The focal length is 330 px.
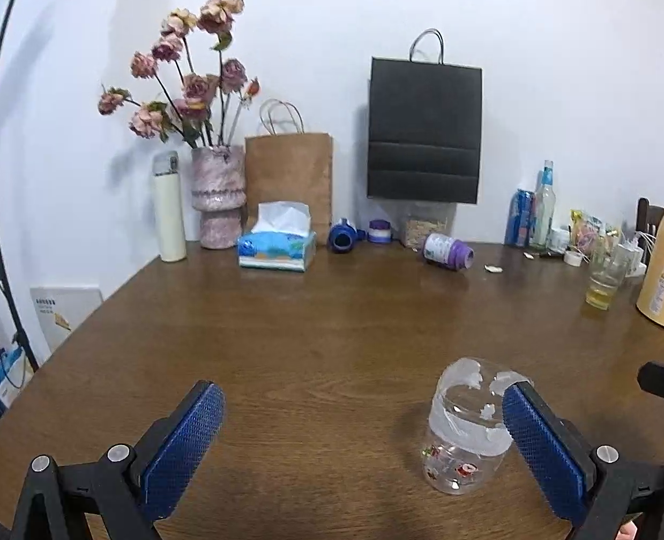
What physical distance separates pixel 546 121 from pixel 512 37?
0.263m

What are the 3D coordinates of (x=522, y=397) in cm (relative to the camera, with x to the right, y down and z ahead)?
(6.1, 4.1, 8.8)

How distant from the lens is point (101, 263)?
858 millimetres

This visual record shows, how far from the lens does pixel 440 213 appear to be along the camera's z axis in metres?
0.740

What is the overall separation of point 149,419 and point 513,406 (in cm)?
30.4

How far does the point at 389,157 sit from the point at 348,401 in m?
0.531

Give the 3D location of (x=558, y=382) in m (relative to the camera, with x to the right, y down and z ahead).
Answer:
(0.260, 0.128, 0.300)

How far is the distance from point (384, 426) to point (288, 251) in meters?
0.396

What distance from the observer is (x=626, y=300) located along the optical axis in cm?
50.4

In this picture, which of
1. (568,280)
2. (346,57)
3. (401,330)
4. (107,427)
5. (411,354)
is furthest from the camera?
(346,57)

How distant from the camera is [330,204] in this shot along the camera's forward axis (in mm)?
784

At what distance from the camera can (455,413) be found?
179 millimetres

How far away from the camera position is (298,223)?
0.641 m

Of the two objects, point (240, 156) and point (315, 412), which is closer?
point (315, 412)

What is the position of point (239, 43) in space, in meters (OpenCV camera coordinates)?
(-0.241, -0.563, 0.659)

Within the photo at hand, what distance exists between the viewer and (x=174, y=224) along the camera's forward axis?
2.117 ft

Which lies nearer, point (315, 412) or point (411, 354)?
point (315, 412)

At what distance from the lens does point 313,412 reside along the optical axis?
284mm

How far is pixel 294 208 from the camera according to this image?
637mm

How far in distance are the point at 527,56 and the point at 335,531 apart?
1.055 m

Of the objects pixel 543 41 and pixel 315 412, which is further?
pixel 543 41

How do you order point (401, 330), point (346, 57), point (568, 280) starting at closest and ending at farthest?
point (401, 330) < point (568, 280) < point (346, 57)

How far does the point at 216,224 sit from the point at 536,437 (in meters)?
0.744
